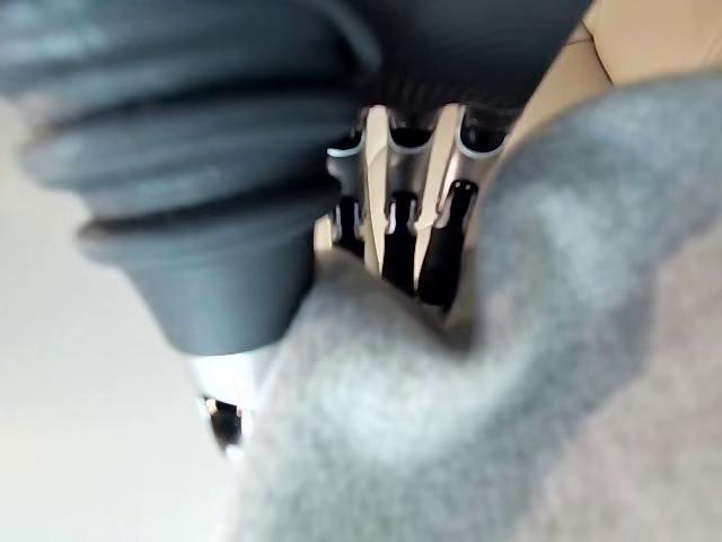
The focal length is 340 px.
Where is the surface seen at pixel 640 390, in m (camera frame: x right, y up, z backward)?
(0.064, -0.024, -0.075)

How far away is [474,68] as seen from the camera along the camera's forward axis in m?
0.076

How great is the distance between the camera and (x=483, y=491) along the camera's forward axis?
77mm

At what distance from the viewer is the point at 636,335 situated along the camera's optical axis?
0.079 m

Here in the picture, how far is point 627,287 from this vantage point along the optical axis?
8.2 centimetres

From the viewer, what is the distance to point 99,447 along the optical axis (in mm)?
478

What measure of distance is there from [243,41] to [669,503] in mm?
114

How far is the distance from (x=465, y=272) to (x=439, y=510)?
0.058m

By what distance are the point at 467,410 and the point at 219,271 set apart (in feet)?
0.211

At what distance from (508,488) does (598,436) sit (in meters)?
0.023

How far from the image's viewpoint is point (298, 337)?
0.081 metres

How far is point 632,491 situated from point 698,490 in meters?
0.011

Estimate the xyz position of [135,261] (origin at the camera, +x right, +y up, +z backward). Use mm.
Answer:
(-45, 5, -72)

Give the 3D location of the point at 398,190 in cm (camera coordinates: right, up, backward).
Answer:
(1.8, 3.6, -13.2)

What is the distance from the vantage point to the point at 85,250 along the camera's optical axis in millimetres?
73

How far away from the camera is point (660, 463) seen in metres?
0.067

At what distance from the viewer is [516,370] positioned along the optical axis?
3.17 inches

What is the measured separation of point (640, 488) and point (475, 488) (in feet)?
0.105
